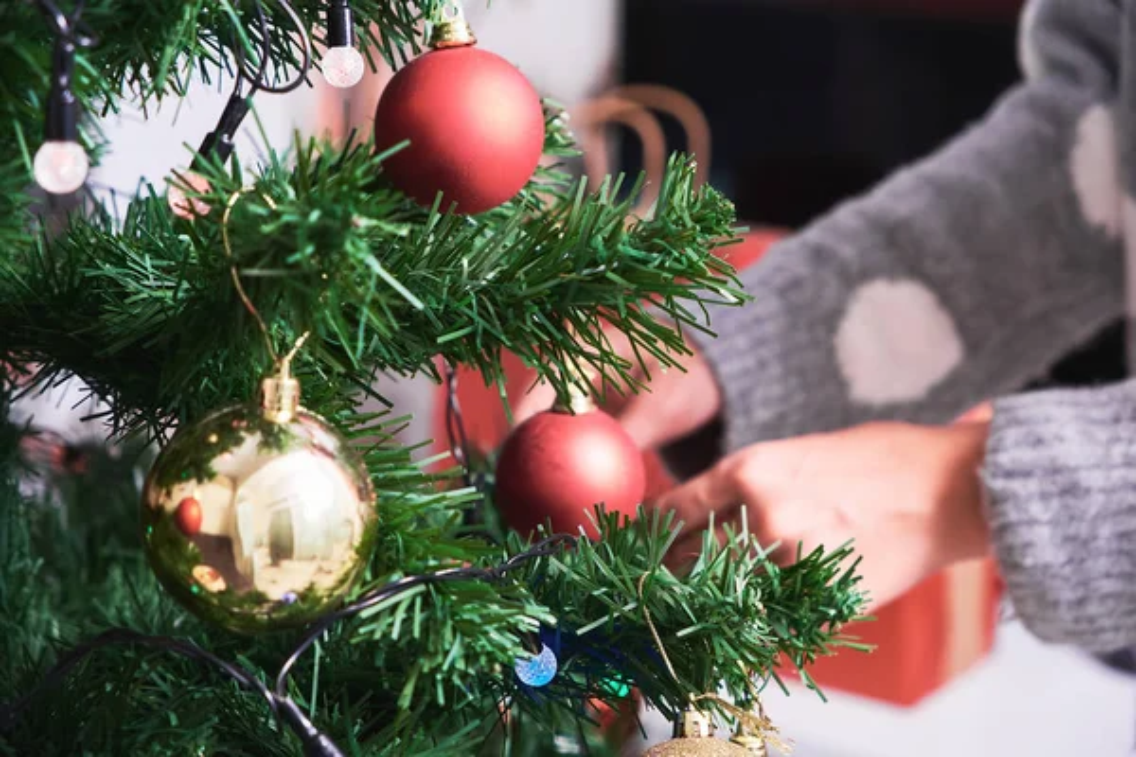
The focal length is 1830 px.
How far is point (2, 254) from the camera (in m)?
0.604
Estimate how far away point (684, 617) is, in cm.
56.5
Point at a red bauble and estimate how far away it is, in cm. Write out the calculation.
Position in the image: (461, 129)
Endpoints: (385, 91), (534, 167)
Size in pixels = √((534 - 385)² + (167 - 91)²) = 167 px
True size ≈ 5.1 cm
Distance from the camera = focal length × true size / size in pixels = 1830 × 5.1 / 167 = 55.9 cm
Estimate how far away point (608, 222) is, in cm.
54.6
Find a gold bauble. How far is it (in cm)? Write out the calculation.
Position in the image: (258, 515)
Endpoints: (207, 619), (309, 413)
Size in pixels = √((309 - 207)² + (619 - 413)²) = 230 px
True size ≈ 6.2 cm
Distance from the camera = focal length × true size / size in pixels = 1830 × 6.2 / 230 = 49.3 cm
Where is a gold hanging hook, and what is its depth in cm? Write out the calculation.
Position in the image: (283, 379)
Endpoints: (230, 195), (288, 421)
Size in pixels = √((288 - 230)² + (421 - 195)²) = 233 px
True size ≈ 6.4 cm
Distance from the camera = focal length × true size / size in pixels = 1830 × 6.4 / 233 = 50.3 cm
